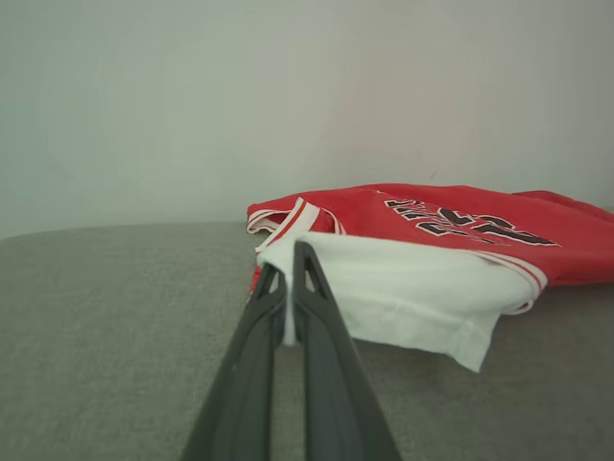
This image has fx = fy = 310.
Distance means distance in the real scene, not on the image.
distance between pixel [106, 28] and pixel [434, 19]: 414 millimetres
pixel [34, 202] distance from lens: 416 millimetres
pixel [150, 174] distance from lens: 434 millimetres
pixel [486, 162] depth estimate: 522 millimetres
straight-line distance pixel [533, 386] to pixel [150, 174]: 472 millimetres
